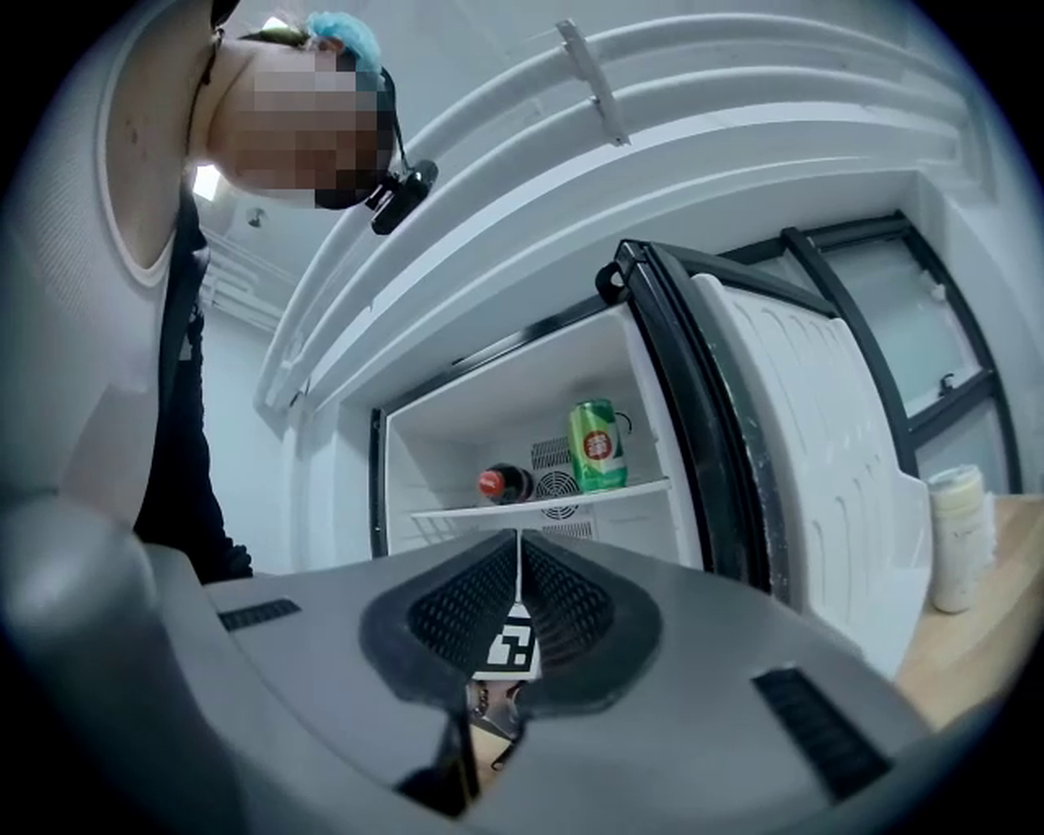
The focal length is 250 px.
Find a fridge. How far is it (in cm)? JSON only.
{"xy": [747, 372], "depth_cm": 11.6}
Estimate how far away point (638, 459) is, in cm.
34.8
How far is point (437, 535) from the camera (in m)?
0.37
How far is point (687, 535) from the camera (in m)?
0.14
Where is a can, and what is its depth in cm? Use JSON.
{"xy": [599, 465], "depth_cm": 26.5}
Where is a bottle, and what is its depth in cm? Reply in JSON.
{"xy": [506, 485], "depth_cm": 29.9}
